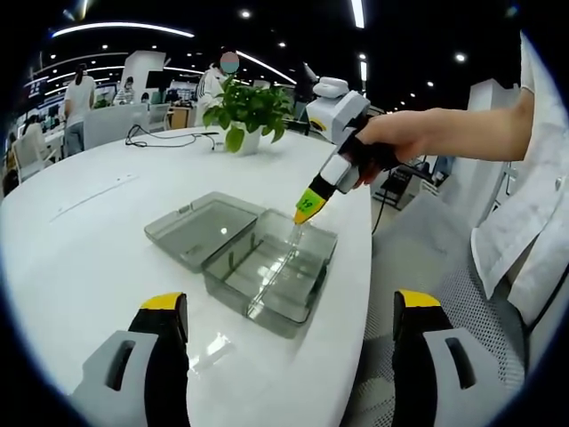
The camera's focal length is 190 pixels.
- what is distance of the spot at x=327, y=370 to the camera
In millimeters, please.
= 135
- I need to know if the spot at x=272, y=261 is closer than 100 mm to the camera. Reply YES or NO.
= NO.
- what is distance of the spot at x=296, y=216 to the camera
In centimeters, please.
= 22.5
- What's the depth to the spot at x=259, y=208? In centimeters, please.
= 30.2
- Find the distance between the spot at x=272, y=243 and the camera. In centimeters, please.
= 29.0
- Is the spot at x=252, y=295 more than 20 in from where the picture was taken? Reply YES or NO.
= NO.
